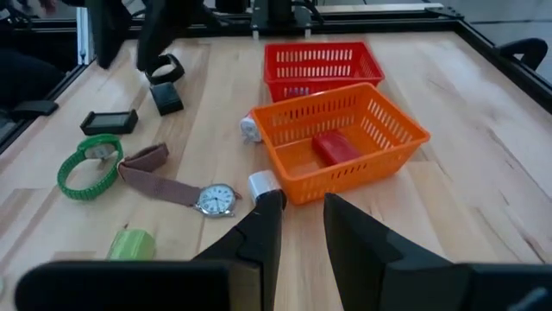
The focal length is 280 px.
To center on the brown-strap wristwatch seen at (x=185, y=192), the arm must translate left.
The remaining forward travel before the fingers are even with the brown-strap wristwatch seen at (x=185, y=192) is 0.169 meters.
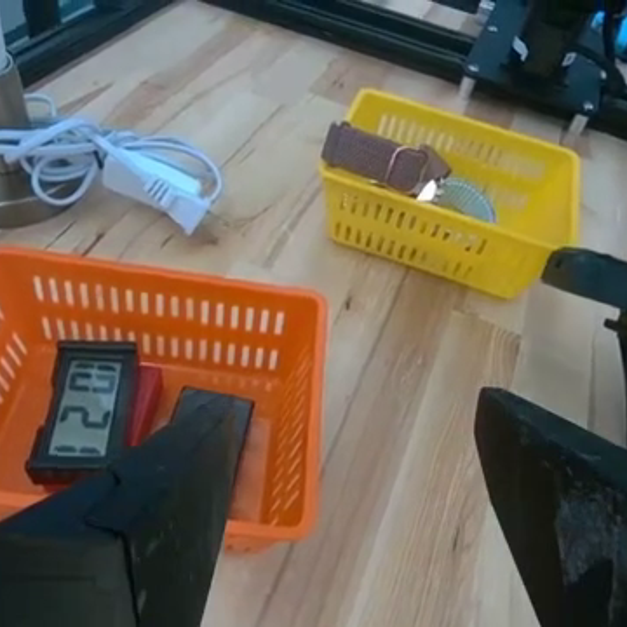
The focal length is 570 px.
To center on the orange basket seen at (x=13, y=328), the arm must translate left.
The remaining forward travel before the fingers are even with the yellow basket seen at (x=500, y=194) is 0.319 meters.
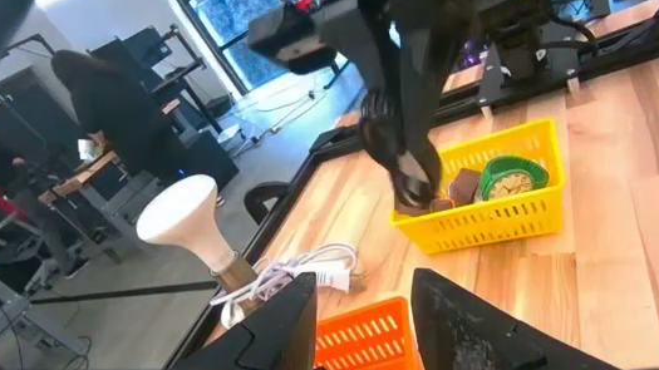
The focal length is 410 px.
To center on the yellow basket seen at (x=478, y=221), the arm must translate right.
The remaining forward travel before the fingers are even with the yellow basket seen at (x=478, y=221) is 0.239 meters.
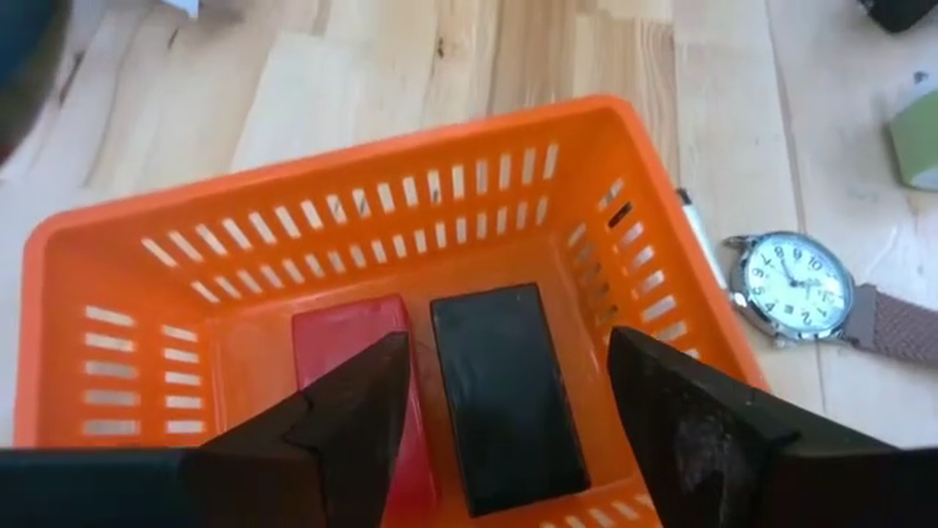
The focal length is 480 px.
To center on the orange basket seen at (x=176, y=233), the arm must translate left.
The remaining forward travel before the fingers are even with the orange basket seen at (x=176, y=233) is 0.023 meters.
